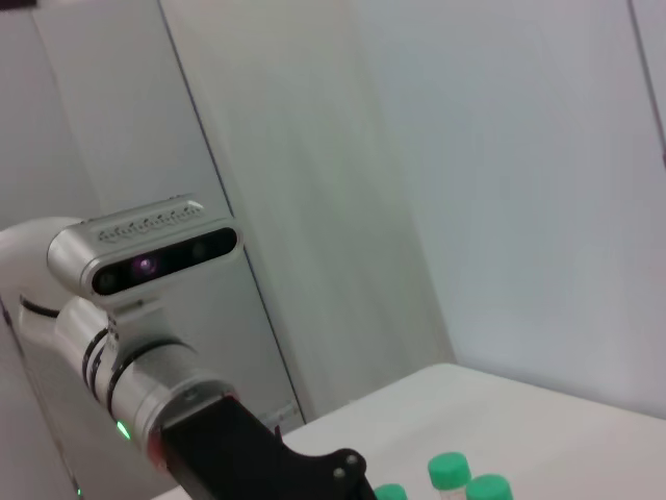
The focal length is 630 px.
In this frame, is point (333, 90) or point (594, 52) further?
point (333, 90)

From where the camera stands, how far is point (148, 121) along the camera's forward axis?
5.835 feet

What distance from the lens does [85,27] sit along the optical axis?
1730mm

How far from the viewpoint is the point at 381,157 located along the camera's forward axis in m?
1.01

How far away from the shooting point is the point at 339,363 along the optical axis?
1461 millimetres

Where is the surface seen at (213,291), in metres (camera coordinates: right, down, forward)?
(-0.370, 0.116, 1.849)

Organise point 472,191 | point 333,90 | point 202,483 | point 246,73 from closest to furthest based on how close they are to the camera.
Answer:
point 202,483
point 472,191
point 333,90
point 246,73

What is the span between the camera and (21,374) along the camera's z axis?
170.5 cm

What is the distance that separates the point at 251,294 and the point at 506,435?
1315 millimetres

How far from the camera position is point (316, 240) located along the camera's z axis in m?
1.35

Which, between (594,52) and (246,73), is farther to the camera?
(246,73)

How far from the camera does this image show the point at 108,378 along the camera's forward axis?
12.92 inches

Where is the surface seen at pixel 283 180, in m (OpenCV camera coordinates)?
(-0.127, -0.160, 1.418)

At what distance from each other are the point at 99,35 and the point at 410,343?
4.108 feet

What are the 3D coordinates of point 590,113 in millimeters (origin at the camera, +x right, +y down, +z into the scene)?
(206, -114, 522)

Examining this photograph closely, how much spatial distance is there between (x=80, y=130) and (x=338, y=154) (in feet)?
3.05

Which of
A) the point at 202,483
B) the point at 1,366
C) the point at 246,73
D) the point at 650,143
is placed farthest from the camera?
the point at 1,366

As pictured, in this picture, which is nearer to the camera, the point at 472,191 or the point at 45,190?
the point at 472,191

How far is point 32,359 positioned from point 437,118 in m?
1.45

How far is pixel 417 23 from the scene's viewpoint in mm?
681

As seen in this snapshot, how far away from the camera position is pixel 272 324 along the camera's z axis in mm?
1867

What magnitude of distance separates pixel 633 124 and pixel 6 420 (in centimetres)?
171.4

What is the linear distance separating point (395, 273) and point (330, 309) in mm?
352
